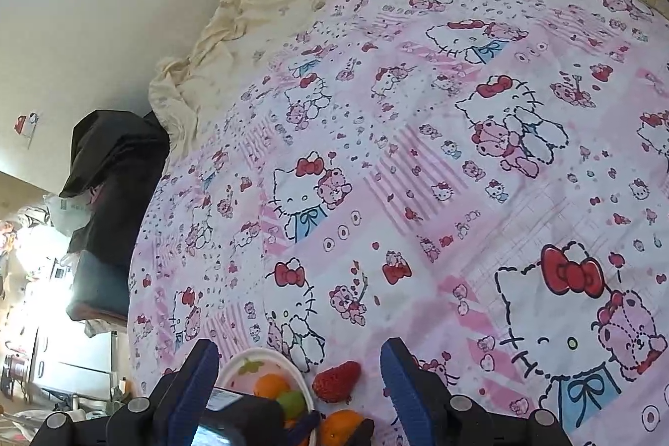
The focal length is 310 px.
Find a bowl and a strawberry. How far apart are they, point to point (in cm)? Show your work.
Bowl: at (261, 358), depth ≈ 36.6 cm
Strawberry: at (336, 381), depth ≈ 26.8 cm
Gap in the image plane ≈ 8.2 cm
Depth gap = 36.6 − 26.8 = 9.8 cm
Distance = √(gap in the image plane² + depth gap²) = √(8.2² + 9.8²) = 12.8 cm
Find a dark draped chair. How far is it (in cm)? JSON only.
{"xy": [112, 174], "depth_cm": 101.0}
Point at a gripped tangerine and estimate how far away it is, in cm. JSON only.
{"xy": [340, 428], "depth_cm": 23.7}
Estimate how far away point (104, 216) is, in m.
0.818
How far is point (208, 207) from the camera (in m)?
0.595
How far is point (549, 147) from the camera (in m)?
0.180
